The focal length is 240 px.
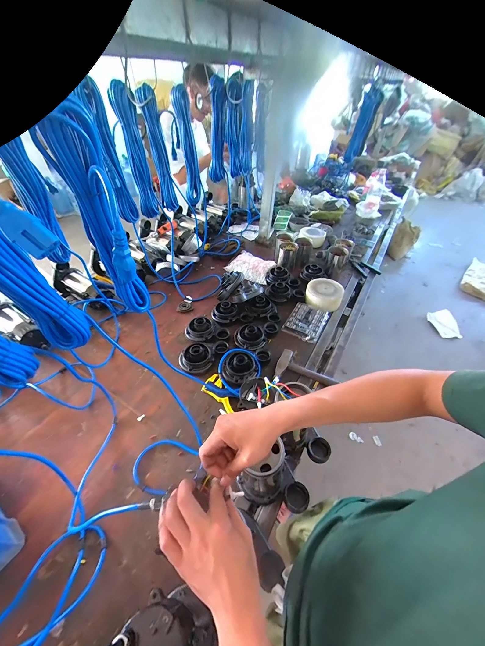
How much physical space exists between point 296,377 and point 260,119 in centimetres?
140.9

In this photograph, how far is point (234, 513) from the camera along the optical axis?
32.7cm

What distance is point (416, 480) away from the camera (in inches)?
49.83

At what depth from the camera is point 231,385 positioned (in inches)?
29.85

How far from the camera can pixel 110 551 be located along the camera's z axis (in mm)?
495

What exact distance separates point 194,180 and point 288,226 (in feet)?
2.680

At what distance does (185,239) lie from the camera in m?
1.340

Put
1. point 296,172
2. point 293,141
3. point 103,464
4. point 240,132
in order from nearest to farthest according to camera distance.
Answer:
point 103,464
point 240,132
point 293,141
point 296,172

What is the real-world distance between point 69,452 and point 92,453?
5.8 centimetres

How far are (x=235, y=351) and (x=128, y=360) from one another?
0.381 m

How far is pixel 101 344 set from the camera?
884mm

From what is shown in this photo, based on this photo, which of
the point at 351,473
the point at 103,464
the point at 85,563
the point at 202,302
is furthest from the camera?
the point at 351,473

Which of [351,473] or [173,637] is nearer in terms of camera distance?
[173,637]

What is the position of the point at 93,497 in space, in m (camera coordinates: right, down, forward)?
(-0.353, 0.413, 0.564)

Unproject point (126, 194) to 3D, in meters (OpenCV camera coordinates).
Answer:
(-0.369, -0.410, 0.760)

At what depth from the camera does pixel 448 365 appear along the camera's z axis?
212.6 centimetres

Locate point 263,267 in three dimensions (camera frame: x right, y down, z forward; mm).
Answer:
(105, -275, 1186)

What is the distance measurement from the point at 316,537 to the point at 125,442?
0.507 meters

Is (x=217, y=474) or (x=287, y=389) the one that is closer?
(x=217, y=474)

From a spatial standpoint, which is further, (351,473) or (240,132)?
(351,473)

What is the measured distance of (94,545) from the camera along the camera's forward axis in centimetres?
50.5

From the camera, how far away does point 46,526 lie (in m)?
0.537

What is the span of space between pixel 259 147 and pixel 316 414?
1487 mm
